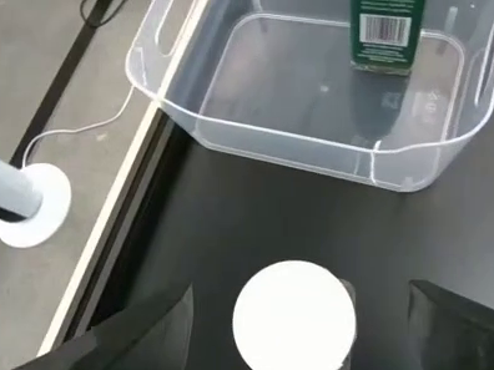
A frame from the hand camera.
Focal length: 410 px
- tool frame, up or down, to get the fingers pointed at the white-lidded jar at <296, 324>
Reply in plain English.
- To aim directly at the white-lidded jar at <296, 324>, the end effector must shift, in its own frame, down.
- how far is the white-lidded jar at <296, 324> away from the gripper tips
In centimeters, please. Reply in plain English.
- The distance from the fingertips to the white-lidded jar at <296, 324> is 3.9 cm.
